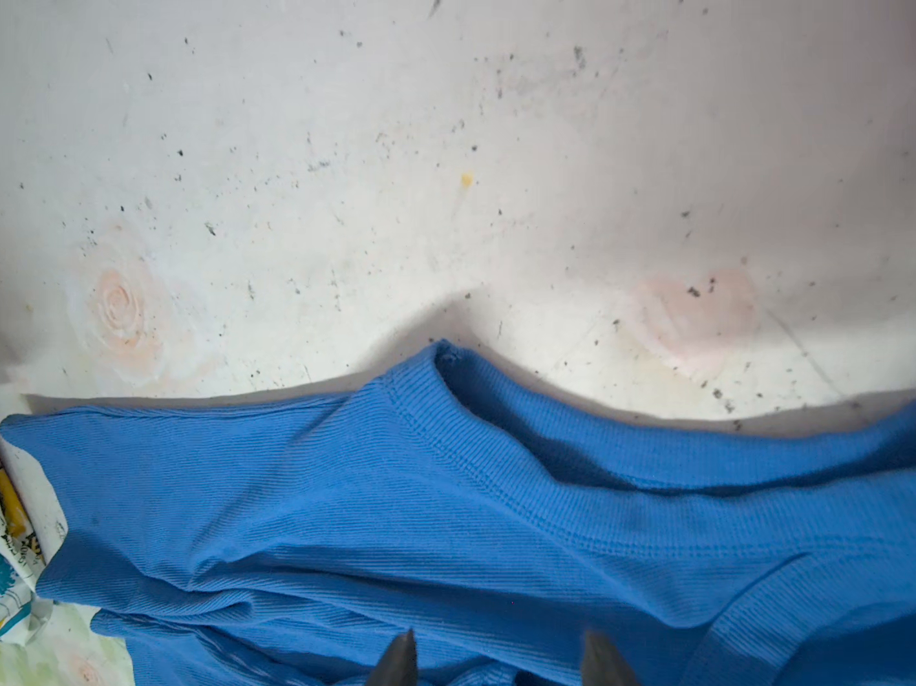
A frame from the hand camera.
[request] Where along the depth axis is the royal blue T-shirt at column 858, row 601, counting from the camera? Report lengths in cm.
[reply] 14.1 cm.
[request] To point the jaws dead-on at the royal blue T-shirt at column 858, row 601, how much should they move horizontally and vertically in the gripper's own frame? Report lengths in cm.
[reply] Right 11.8 cm, down 2.9 cm.
